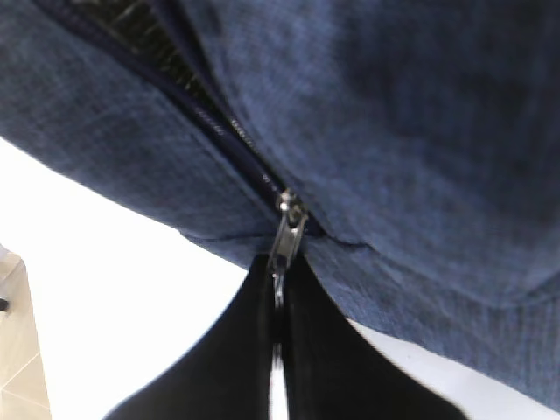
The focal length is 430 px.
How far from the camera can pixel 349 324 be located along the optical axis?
0.083m

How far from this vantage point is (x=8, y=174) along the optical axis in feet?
1.262

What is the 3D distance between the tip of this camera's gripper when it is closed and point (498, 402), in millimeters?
85

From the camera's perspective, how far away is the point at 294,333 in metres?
0.080

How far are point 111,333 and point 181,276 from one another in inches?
2.09

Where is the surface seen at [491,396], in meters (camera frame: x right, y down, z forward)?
(0.068, 0.066, 0.141)

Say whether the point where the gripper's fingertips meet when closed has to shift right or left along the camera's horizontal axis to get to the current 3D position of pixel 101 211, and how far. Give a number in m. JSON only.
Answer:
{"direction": "left", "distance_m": 0.121}

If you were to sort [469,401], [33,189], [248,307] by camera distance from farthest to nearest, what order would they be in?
[33,189] > [469,401] > [248,307]

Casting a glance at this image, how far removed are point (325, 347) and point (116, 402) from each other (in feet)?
0.622

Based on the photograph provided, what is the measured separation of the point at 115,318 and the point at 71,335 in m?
0.036

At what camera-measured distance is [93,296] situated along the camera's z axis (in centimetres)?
26.2

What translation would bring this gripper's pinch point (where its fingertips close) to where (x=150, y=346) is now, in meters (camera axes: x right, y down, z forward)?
(-0.067, 0.053, 0.103)

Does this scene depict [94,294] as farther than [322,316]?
Yes

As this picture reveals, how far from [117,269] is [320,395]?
8.93 inches

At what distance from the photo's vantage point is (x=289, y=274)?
103 millimetres

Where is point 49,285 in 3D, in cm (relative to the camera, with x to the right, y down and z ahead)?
(-15.5, 6.1, 28.8)

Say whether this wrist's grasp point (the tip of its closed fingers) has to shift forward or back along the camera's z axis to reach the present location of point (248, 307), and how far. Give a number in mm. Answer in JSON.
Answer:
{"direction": "back", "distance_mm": 33}

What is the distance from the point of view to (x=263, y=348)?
0.077m

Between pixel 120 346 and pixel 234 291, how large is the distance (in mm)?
77

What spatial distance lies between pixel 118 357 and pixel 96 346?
20 mm

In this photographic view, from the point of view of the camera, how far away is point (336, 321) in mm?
84

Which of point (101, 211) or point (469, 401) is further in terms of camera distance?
point (101, 211)

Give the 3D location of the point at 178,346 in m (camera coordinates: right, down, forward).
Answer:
(-0.051, 0.076, 0.214)

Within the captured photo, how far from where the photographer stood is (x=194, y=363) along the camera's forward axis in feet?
0.229

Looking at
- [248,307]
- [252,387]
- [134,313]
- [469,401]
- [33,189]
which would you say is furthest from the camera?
[33,189]

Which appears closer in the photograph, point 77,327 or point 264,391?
point 264,391

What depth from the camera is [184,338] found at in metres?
0.215
